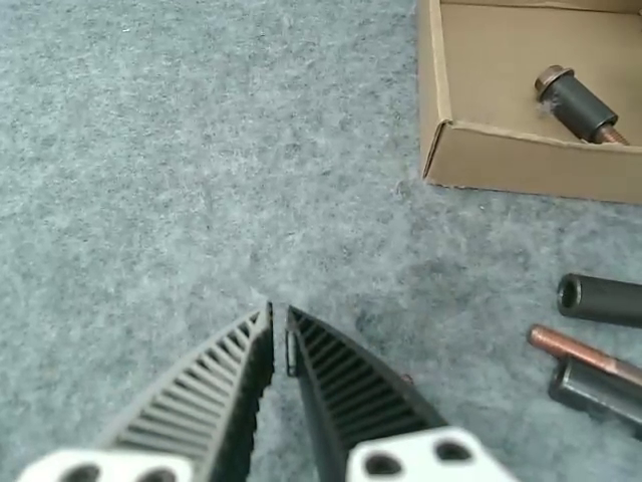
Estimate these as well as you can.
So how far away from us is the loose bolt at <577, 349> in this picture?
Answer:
About 0.164 m.
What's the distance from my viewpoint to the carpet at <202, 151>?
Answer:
About 0.210 m.
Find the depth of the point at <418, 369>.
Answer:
About 0.170 m.
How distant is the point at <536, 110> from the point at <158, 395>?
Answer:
About 0.226 m.
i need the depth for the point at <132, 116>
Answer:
About 0.219 m.
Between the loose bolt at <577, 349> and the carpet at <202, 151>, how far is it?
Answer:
About 0.175 m.
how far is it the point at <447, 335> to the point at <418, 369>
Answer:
About 0.018 m.
